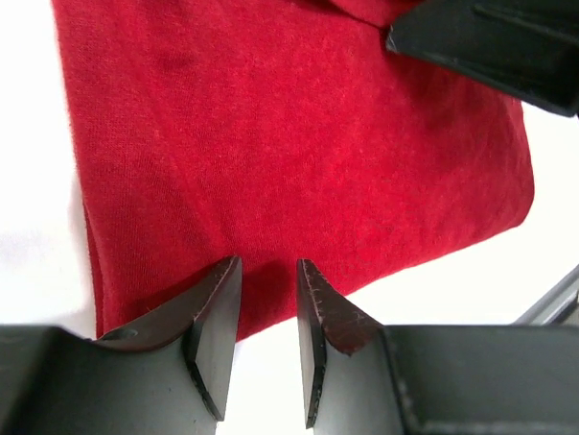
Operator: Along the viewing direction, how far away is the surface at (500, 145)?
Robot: 264 mm
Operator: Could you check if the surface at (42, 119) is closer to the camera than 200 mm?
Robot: Yep
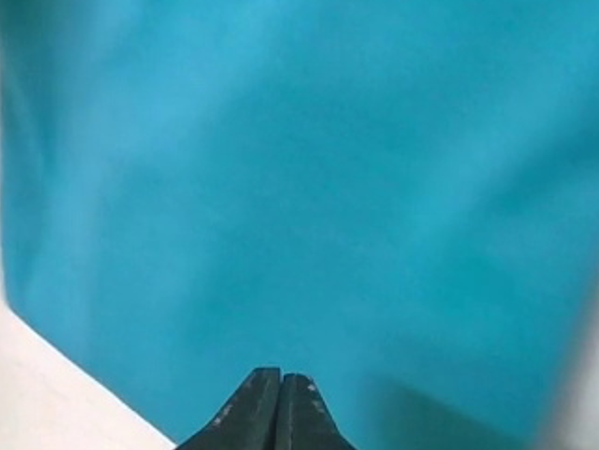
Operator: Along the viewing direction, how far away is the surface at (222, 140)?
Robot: 217 mm
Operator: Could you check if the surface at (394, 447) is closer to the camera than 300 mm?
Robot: Yep
